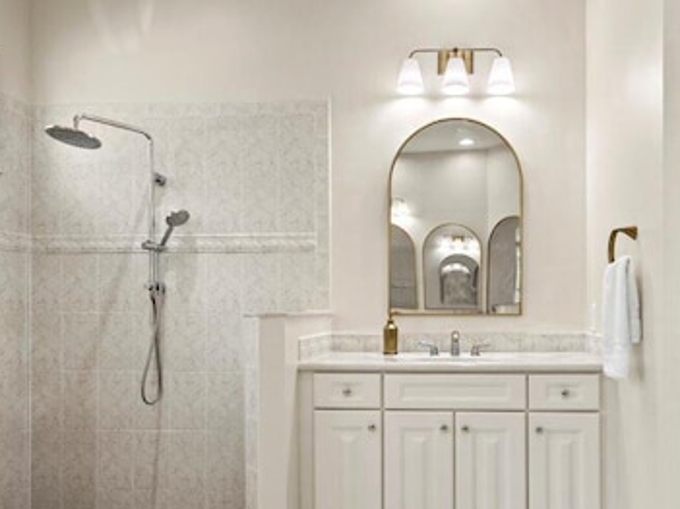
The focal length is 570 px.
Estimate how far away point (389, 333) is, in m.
2.73
